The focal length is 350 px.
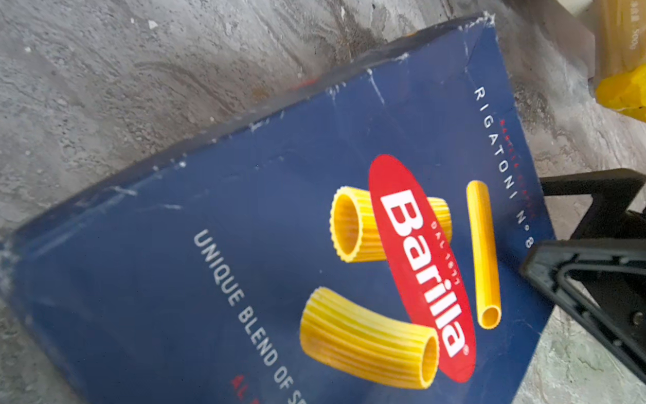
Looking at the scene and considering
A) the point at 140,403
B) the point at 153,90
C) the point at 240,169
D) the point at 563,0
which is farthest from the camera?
the point at 563,0

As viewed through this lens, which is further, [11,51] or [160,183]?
[11,51]

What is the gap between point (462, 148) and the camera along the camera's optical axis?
5.88 inches

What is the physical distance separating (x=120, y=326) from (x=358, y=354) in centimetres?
6.4

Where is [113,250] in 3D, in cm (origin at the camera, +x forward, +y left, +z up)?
(7.0, 4.3, -1.0)

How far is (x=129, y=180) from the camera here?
0.248ft

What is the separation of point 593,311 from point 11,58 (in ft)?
0.797

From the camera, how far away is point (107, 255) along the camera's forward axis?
7.0cm

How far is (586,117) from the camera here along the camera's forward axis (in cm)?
41.5

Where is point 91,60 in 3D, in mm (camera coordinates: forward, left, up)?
(139, 89, 50)

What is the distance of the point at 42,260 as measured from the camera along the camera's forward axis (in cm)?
6.4

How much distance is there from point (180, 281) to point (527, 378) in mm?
311

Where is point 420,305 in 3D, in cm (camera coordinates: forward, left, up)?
(11.9, -3.4, -3.5)

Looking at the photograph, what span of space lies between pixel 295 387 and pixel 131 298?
1.79 inches

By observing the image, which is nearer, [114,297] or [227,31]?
[114,297]

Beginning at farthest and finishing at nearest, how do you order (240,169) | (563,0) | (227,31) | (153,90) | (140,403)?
(563,0) → (227,31) → (153,90) → (240,169) → (140,403)

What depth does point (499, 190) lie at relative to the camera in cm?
16.4

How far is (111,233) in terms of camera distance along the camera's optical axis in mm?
71

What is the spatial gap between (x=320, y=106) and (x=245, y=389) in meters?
0.074

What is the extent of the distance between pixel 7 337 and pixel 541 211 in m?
0.234

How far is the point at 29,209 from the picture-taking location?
0.391ft

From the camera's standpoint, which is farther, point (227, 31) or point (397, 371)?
point (227, 31)

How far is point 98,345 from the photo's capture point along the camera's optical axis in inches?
2.58
